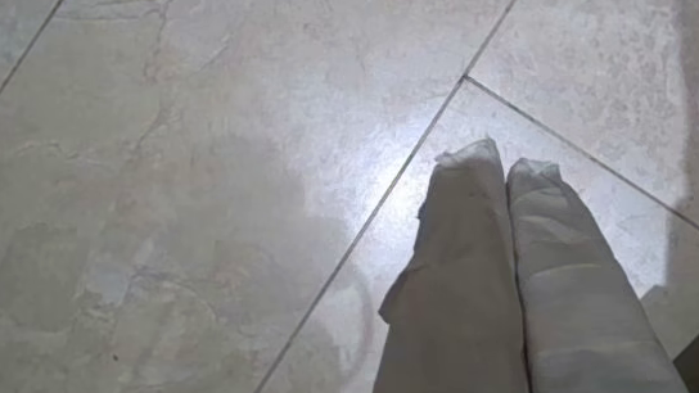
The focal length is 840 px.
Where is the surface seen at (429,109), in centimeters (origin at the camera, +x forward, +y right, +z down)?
(72.3, 6.9, -7.6)

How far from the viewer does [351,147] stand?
28.60 inches

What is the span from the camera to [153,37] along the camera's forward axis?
74.6 cm

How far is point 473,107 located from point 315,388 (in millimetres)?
277

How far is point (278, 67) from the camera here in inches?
28.99

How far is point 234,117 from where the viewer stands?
73.6 cm

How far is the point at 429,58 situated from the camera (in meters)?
0.73

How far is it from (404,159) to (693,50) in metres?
0.27

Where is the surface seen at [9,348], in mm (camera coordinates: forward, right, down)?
(739, -291, 130)

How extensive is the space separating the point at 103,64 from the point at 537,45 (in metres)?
0.38

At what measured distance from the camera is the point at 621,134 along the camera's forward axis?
27.88 inches

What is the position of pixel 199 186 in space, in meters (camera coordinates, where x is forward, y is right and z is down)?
(0.734, -0.129, -0.009)

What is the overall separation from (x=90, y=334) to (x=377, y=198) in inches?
10.68

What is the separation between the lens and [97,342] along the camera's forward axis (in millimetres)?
732

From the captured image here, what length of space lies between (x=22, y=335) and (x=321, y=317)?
0.844 feet

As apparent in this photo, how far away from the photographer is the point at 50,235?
74.2 centimetres

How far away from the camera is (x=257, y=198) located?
28.71 inches

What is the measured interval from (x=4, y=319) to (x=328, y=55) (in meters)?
0.36
